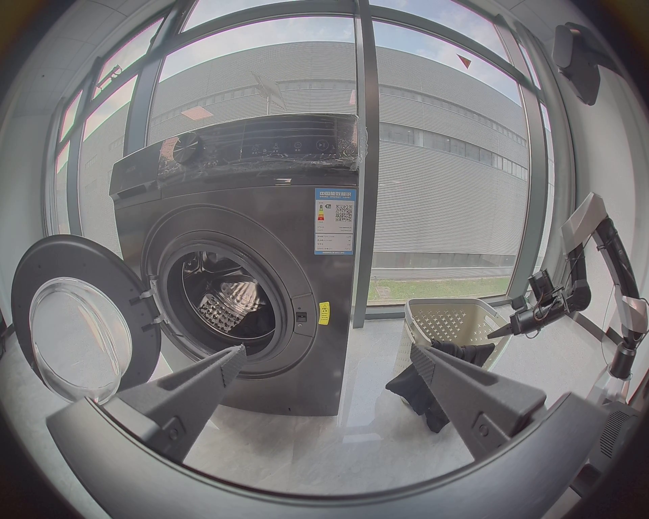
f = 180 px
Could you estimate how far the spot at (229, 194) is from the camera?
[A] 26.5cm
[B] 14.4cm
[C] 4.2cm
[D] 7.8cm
[A]
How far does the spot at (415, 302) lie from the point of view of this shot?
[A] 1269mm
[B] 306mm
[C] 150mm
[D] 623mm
[D]
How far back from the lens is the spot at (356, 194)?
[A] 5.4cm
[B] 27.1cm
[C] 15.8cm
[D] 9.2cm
[B]
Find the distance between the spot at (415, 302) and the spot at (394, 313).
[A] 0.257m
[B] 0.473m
[B]
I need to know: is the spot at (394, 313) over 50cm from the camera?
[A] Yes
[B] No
[A]
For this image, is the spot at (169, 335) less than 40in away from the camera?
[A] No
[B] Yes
[B]
